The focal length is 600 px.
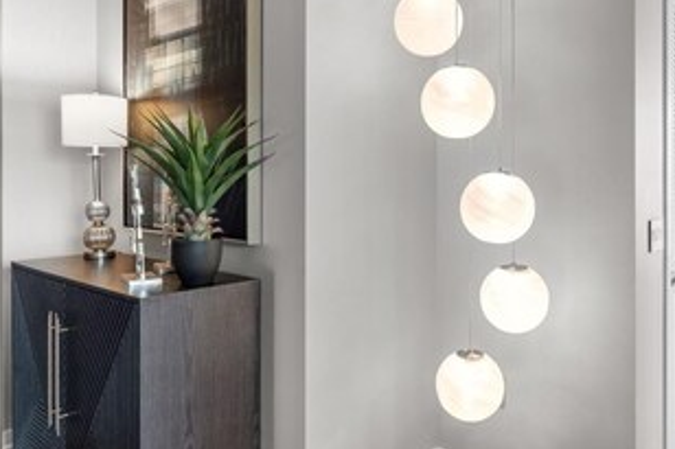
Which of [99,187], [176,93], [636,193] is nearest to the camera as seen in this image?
[636,193]

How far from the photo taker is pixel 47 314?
2.30 metres

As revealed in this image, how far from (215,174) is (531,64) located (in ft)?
4.02

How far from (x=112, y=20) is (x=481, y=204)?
219cm

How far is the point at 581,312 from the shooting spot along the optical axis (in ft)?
6.97

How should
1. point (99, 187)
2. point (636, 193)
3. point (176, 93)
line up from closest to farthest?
point (636, 193)
point (176, 93)
point (99, 187)

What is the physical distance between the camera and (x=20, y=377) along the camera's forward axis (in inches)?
100

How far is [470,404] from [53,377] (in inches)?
56.8

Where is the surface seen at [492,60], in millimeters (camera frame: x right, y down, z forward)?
(616, -655, 2288)

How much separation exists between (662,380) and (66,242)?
2.72m

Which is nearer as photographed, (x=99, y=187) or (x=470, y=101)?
(x=470, y=101)

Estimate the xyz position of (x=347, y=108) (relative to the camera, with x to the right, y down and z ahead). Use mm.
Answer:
(43, -423, 2126)

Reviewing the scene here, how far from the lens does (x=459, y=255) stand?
248 cm

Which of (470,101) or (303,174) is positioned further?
(303,174)

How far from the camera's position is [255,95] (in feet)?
7.03

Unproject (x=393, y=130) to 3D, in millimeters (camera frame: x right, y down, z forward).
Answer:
(228, -378, 2327)

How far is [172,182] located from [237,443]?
878mm

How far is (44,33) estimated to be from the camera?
2901 millimetres

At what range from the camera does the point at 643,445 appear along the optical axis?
2.05m

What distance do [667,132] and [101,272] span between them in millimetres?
2186

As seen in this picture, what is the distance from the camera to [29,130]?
2.87m

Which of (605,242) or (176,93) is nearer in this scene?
(605,242)

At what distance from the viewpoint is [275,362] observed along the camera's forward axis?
2.13 m
